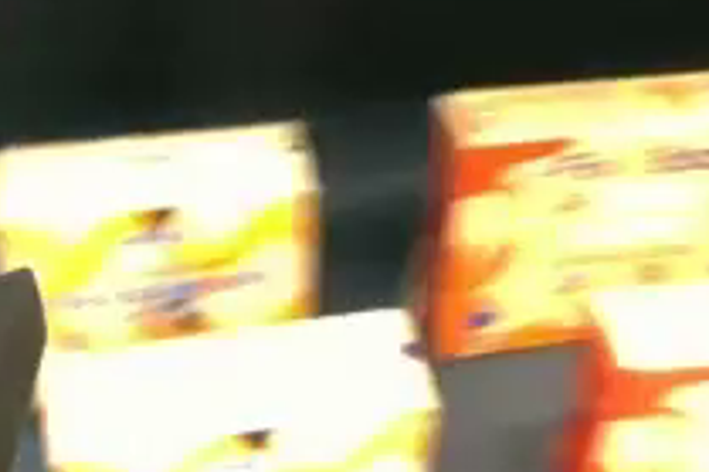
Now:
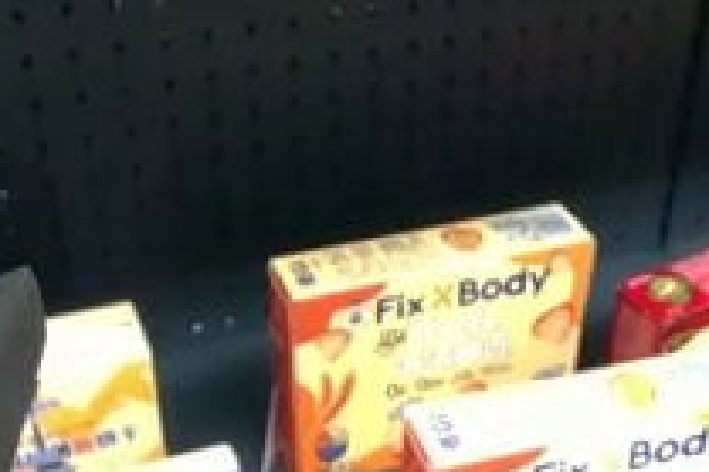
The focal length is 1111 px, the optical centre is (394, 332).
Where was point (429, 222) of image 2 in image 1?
[610, 70]
